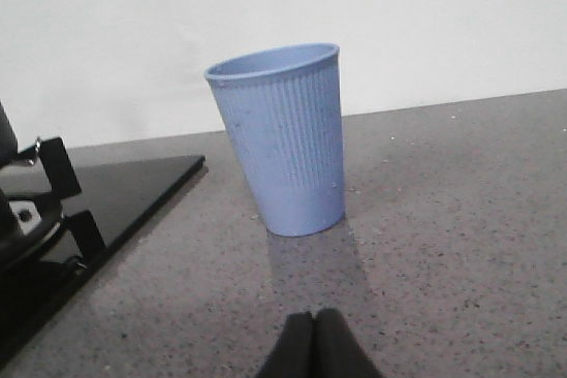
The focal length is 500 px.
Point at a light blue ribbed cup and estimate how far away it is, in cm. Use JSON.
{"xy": [277, 95], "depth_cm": 27.5}
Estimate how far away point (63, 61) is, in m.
0.587
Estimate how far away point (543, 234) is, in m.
0.280
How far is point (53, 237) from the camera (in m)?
0.380
